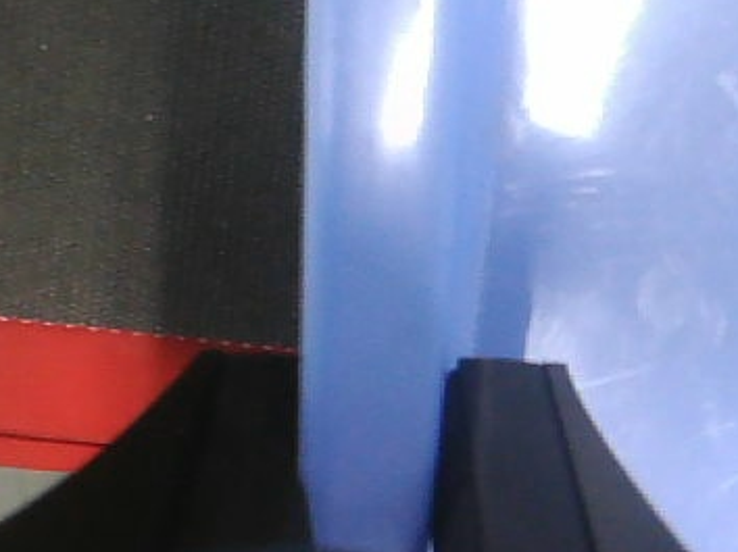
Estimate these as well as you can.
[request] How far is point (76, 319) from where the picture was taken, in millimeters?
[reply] 219 millimeters
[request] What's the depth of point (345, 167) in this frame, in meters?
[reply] 0.091 meters
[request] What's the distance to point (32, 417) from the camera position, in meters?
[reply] 0.230 meters
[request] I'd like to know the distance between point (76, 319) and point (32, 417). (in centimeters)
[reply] 2.8 centimeters
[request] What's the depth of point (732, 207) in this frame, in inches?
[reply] 5.7 inches
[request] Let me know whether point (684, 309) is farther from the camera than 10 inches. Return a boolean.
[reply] False
